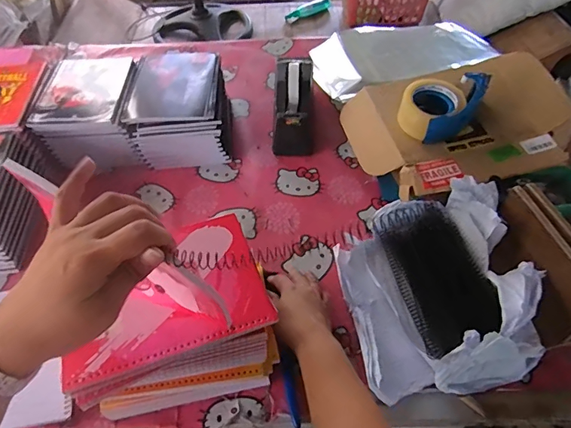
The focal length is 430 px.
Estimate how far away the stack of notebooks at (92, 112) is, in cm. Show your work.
Opposite edges: (61, 61), (142, 163)
True size ≈ 25.6 cm
Size in pixels = sqrt((142 - 61)^2 + (163 - 61)^2) = 130 px
Depth = focal length * true size / size in pixels = 430 * 25.6 / 130 = 84.7 cm
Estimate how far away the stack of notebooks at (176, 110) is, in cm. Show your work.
Opposite edges: (175, 52), (175, 167)
True size ≈ 22.6 cm
Size in pixels = 167 - 52 = 115 px
Depth = focal length * true size / size in pixels = 430 * 22.6 / 115 = 84.5 cm
